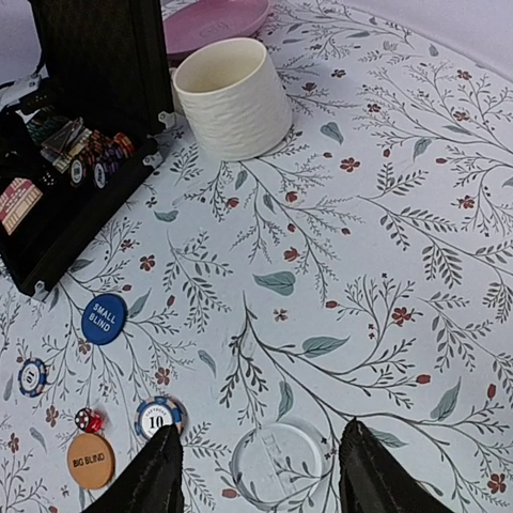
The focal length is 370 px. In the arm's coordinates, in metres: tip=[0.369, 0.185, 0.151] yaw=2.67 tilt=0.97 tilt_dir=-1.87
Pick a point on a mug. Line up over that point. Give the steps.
Mug: pixel (229, 91)
Spot straight below the gripper: (313, 437)
Error right in the picture ≈ -0.036 m
Error up in the picture ≈ 0.249 m
Picture right, in the arm's axes = (cos(yaw), sin(yaw)) = (cos(2.67), sin(2.67)) = (-0.891, 0.454)
Picture up, in the arm's axes = (-sin(yaw), cos(yaw)) = (-0.454, -0.891)
Move = error right × picture right + error up × picture up = -0.036 × (-0.891, 0.454) + 0.249 × (-0.454, -0.891) = (-0.081, -0.238) m
Goal = tip + move = (0.369, 0.185) + (-0.081, -0.238) = (0.288, -0.053) m
Length of the move = √((-0.081)² + (-0.238)²) = 0.251 m
Already lined up (within 0.02 m)? 0.251 ≥ 0.02, so no
